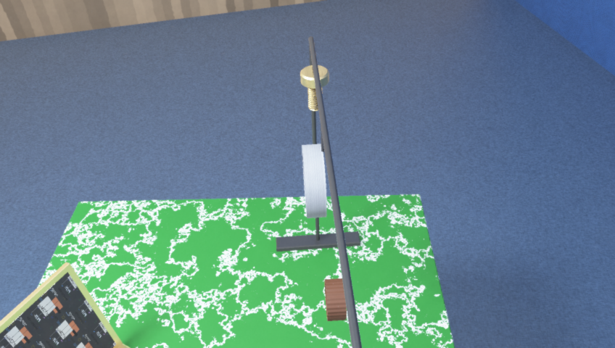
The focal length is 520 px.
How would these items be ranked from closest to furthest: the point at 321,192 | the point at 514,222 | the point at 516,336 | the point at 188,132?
the point at 321,192 → the point at 516,336 → the point at 514,222 → the point at 188,132

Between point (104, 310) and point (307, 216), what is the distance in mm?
484

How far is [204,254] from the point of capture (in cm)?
98.4

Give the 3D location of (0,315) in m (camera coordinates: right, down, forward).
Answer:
(-1.059, 0.489, 1.781)

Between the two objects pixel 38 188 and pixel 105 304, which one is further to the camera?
pixel 38 188

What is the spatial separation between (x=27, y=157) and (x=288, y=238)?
1951 millimetres

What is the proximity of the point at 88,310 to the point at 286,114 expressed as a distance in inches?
76.75

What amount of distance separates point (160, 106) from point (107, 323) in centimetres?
207.2

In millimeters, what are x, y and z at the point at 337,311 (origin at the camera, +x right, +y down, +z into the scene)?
(25, 113, 425)

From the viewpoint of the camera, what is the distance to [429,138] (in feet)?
8.02

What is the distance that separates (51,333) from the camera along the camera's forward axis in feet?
2.36

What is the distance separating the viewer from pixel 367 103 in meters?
2.68

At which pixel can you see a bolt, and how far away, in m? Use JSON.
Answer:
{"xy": [310, 83], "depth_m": 0.679}

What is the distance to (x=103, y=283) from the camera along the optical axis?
94.1 cm

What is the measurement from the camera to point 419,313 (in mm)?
870

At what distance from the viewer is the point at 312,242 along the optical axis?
3.219 ft

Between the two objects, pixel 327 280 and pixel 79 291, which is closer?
pixel 327 280

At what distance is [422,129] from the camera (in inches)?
98.31

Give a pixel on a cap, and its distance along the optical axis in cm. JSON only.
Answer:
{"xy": [335, 300], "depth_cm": 42.5}
